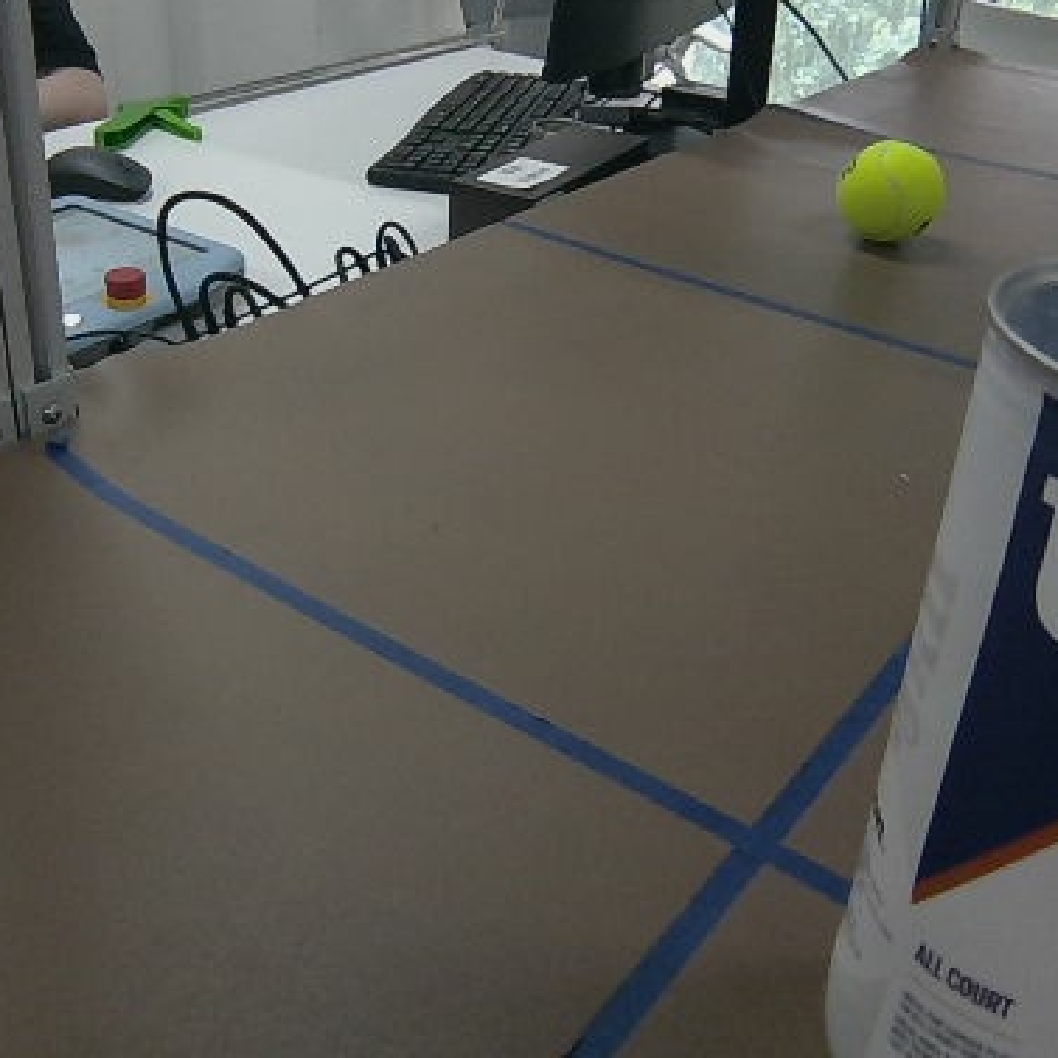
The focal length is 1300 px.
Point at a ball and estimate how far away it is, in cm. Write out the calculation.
Pixel: (893, 186)
Opposite edges: (854, 228), (927, 155)
Apparent size = sqrt((927 - 854)^2 + (228 - 155)^2) = 103 px
Actual size: about 6.5 cm
Depth = focal length * actual size / apparent size = 1300 * 6.5 / 103 = 82.0 cm
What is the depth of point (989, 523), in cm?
24.0
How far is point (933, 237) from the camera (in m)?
0.895
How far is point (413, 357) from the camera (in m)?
0.696
